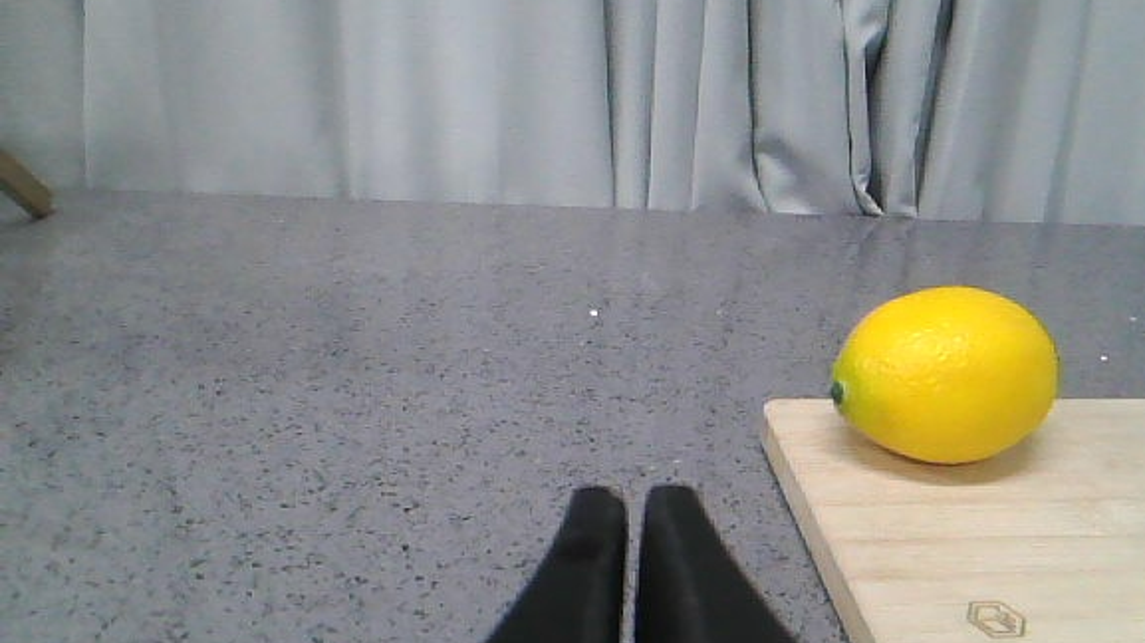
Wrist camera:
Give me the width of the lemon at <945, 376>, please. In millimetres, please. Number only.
75

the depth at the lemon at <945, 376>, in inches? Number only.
13.8

